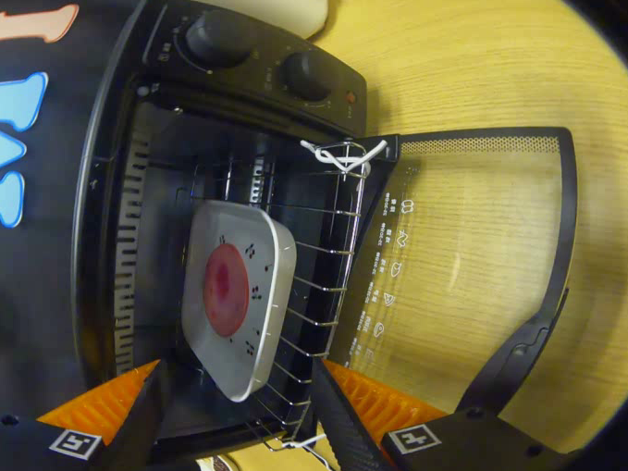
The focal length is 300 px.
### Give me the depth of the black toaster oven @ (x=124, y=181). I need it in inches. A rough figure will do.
around 4 inches

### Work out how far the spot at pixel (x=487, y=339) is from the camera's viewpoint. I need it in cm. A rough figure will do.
around 15 centimeters

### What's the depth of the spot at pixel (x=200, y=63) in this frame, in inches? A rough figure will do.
around 5 inches

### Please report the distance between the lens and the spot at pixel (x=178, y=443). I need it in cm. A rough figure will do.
around 14 centimeters

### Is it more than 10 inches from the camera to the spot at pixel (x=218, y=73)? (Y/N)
N

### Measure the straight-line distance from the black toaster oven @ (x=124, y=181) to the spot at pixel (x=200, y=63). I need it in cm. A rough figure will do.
around 8 centimeters

